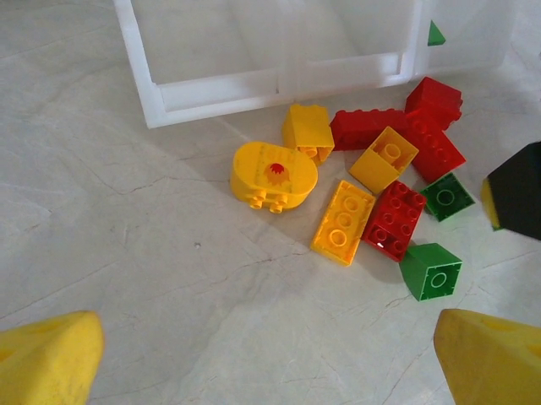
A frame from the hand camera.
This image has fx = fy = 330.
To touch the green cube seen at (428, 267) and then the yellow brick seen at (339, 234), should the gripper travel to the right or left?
Left
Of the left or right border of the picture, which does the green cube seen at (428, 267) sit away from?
Left
